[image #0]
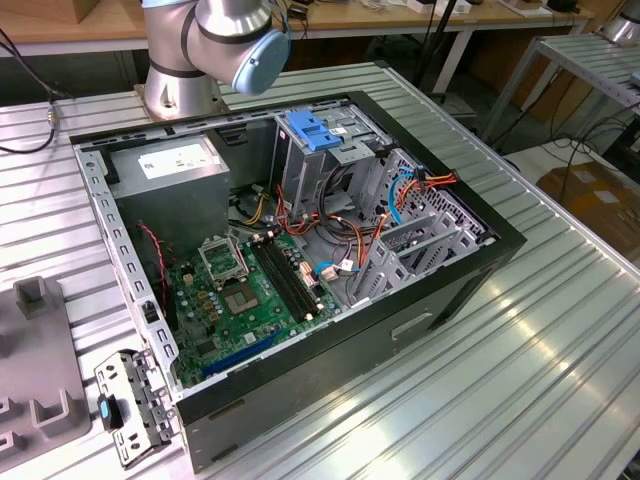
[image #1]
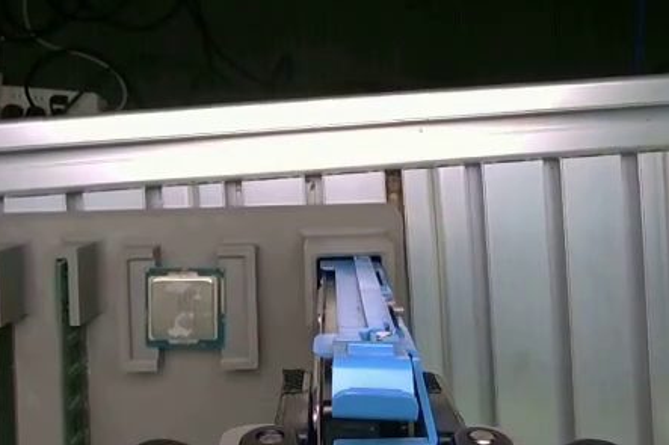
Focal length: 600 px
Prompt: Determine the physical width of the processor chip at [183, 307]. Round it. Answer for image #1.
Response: I'd put it at 4 centimetres.

